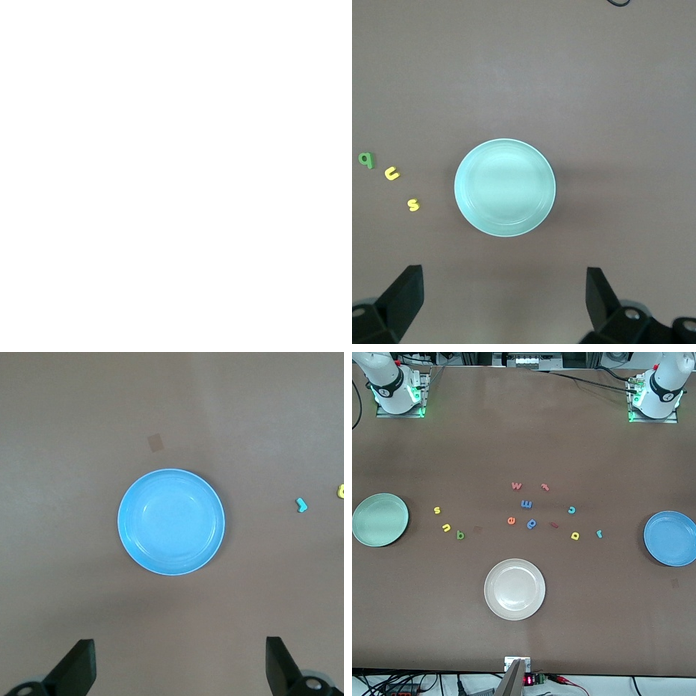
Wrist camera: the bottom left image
**what in-plane offset gets the end effector aligned with the blue plate located at (172, 522) in the wrist cam view
Answer in cm. Return JSON. Count right and down as positive.**
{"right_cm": -4.4, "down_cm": -5.2}

**Teleop check — nudging the hand 69 cm forward, would it still be short of the blue plate located at (172, 522)? Return JSON.**
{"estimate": false}

